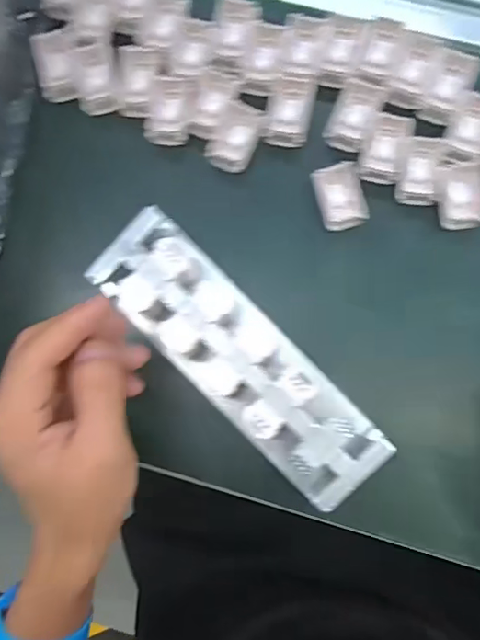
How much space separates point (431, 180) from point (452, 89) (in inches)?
2.07

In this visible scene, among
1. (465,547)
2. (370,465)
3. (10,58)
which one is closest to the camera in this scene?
(370,465)

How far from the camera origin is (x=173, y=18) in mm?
348

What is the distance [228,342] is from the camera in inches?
11.42

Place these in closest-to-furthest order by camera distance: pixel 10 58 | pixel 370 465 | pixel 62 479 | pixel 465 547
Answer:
1. pixel 62 479
2. pixel 370 465
3. pixel 465 547
4. pixel 10 58

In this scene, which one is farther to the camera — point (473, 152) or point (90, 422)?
point (473, 152)

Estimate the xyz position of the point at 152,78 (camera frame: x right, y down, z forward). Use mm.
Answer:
(-54, -140, 347)

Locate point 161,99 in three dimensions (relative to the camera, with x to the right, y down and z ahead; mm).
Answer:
(-48, -128, 345)

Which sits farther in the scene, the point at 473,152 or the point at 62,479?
the point at 473,152

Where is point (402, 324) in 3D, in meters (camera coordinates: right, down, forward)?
(0.108, 0.007, 0.356)

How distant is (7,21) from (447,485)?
394mm

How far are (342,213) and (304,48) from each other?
0.324 feet

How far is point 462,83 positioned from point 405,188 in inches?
2.57

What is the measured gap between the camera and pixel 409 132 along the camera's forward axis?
1.091 feet

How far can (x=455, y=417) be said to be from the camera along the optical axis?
0.34 m

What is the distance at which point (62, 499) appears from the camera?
246mm

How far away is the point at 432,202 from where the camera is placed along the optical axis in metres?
0.33

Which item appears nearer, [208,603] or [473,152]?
[473,152]

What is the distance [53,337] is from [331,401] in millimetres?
164

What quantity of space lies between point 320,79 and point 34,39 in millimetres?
175

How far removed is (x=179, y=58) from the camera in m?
0.35

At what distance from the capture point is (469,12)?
34.7 centimetres

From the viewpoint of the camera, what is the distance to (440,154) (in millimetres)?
330
